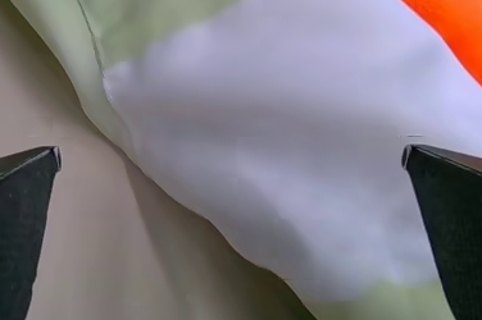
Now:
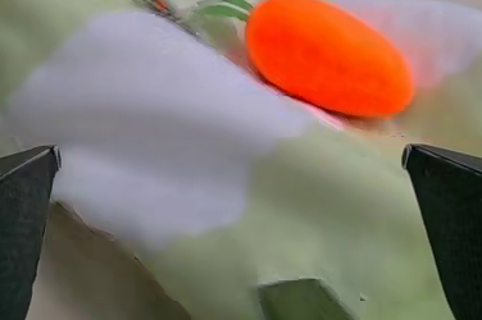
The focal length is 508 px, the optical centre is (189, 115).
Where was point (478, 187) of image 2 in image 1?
on the gripper
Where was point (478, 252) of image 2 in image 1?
on the gripper
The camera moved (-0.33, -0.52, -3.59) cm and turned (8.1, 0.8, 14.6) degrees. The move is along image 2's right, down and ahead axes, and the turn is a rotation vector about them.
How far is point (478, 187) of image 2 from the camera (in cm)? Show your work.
Same point in image 1: it moves with the camera, so can't triangulate
Depth ≈ 7.9 cm
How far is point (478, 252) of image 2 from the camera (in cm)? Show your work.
Same point in image 1: it moves with the camera, so can't triangulate
Depth ≈ 7.8 cm
